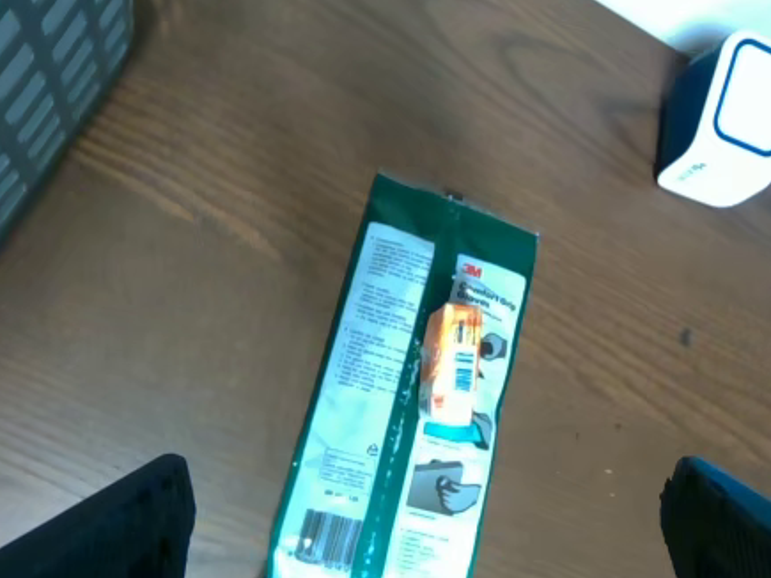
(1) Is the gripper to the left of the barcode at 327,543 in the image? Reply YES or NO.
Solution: NO
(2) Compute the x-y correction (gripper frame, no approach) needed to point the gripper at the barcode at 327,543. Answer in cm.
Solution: left 5.9; down 22.8
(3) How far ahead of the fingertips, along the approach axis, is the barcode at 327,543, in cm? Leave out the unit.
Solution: 17.7
